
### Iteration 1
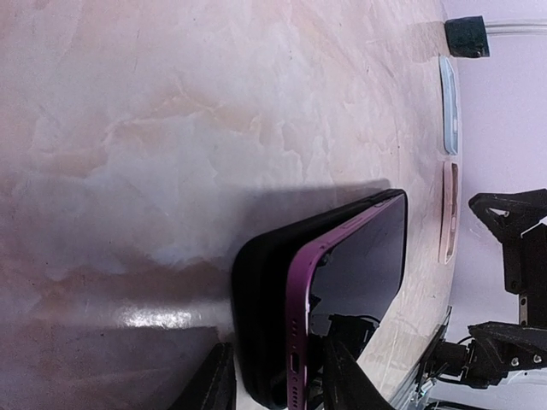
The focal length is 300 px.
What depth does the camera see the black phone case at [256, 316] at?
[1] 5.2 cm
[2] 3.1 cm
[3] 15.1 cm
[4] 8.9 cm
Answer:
[4]
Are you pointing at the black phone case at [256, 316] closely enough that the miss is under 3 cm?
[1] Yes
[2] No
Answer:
[1]

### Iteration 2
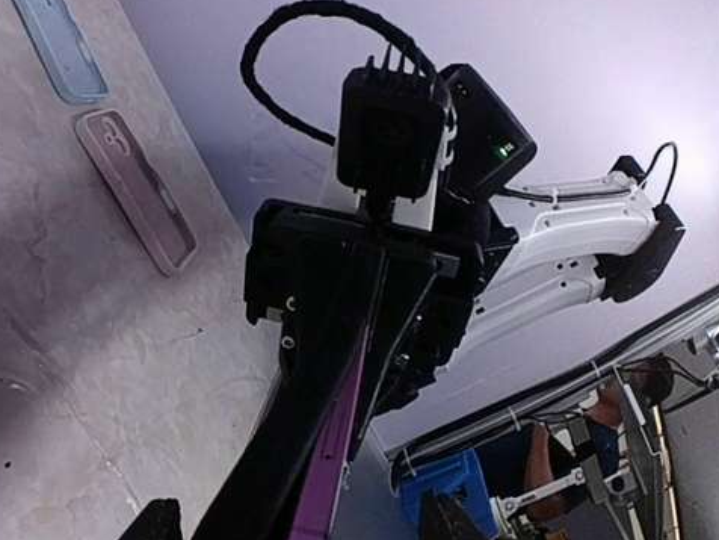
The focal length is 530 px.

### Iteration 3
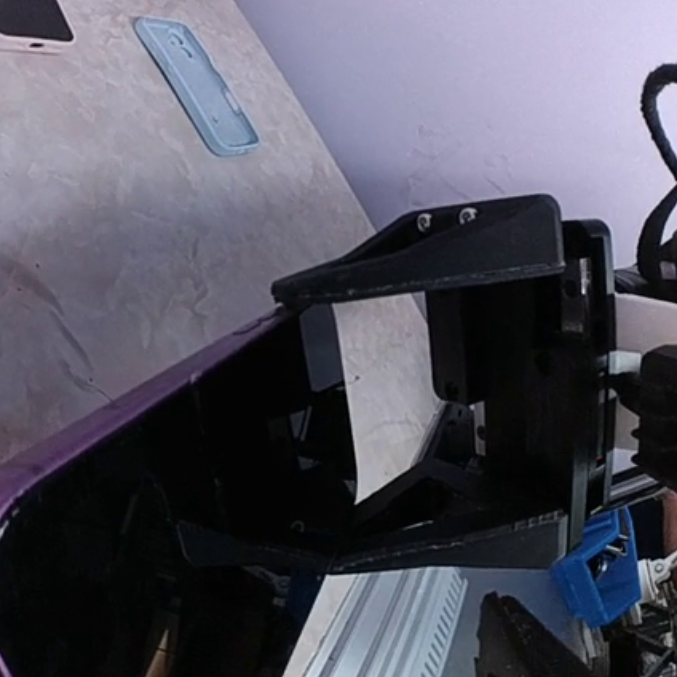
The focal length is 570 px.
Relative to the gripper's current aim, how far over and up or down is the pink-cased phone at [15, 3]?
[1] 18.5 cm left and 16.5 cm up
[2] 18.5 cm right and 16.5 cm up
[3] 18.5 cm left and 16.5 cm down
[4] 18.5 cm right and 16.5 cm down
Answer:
[1]
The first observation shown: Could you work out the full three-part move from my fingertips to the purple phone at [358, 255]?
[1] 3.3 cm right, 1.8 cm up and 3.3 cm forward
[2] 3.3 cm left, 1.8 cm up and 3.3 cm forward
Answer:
[1]
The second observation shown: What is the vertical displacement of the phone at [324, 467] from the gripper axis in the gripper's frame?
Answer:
0.7 cm up.
